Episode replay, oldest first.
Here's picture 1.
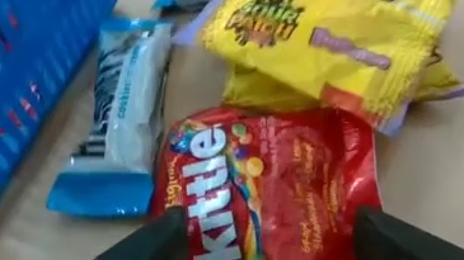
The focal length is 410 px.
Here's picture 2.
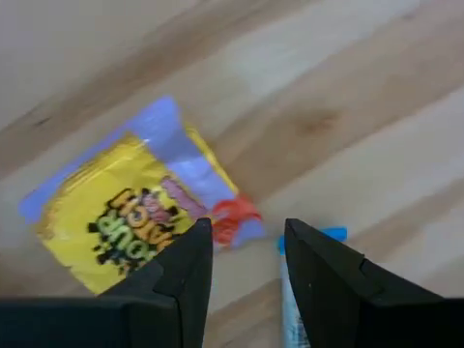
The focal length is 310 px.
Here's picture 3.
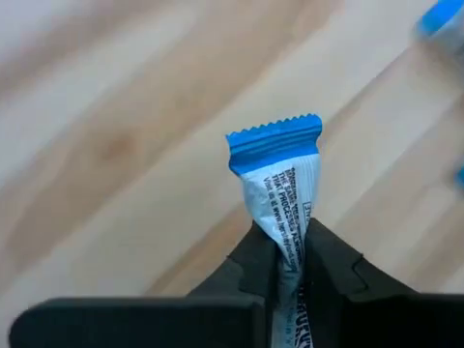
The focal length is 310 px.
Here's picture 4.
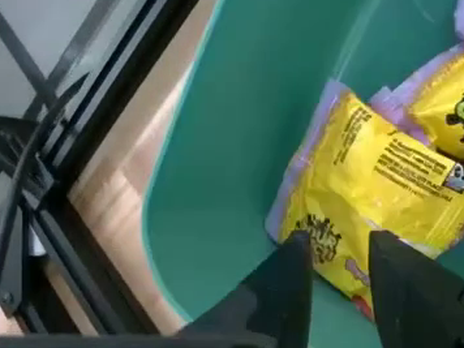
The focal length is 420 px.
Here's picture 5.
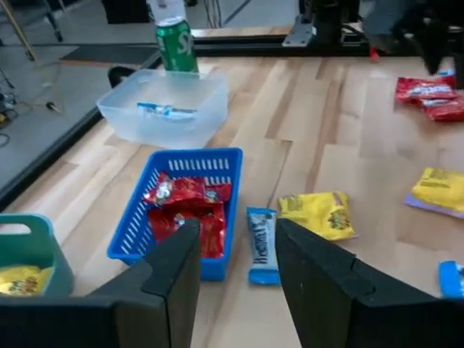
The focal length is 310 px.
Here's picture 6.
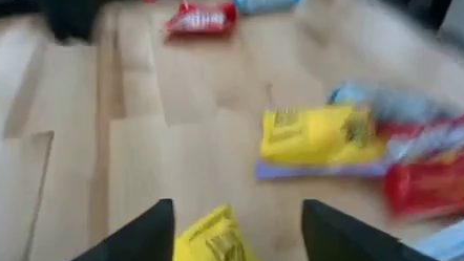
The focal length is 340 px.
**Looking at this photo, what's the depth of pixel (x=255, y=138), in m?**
0.248 metres

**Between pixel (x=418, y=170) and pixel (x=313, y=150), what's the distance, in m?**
0.061 metres

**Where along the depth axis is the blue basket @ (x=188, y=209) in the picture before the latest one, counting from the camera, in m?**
0.335 metres

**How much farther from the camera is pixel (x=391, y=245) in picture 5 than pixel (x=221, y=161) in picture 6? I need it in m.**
0.083 metres

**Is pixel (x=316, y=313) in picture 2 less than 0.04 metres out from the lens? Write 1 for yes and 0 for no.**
0

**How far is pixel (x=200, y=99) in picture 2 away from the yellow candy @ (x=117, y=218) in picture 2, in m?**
0.061 metres

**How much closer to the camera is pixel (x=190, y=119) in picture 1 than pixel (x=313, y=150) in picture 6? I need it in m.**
0.086 metres

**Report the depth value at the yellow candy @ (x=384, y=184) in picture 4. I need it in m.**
0.156 metres

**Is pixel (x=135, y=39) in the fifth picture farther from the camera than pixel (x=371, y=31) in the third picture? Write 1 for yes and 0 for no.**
1

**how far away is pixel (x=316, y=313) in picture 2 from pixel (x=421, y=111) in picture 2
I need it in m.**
0.113 metres

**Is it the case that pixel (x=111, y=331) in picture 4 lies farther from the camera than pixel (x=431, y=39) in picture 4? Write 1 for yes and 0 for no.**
1

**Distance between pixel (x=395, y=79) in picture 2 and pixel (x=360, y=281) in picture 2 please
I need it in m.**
0.108 metres

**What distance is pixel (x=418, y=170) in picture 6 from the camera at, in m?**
0.207 metres

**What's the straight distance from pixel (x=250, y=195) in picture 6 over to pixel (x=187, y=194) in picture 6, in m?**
0.039 metres

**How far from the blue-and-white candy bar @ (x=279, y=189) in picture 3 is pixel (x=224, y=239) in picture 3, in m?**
0.091 metres

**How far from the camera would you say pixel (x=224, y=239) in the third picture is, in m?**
0.168 metres

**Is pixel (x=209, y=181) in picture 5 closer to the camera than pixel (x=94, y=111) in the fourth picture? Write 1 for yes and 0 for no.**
0

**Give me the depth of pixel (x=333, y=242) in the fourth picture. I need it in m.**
0.182 metres

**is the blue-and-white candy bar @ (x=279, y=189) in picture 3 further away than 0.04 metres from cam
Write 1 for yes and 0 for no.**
1

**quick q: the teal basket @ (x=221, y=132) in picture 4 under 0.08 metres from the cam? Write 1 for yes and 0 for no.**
0

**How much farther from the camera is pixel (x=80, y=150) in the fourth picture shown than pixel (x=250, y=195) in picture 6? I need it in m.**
0.081 metres

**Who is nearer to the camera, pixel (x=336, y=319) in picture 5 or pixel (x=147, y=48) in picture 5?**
pixel (x=336, y=319) in picture 5

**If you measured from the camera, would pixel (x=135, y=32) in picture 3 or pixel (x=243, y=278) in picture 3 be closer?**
pixel (x=243, y=278) in picture 3

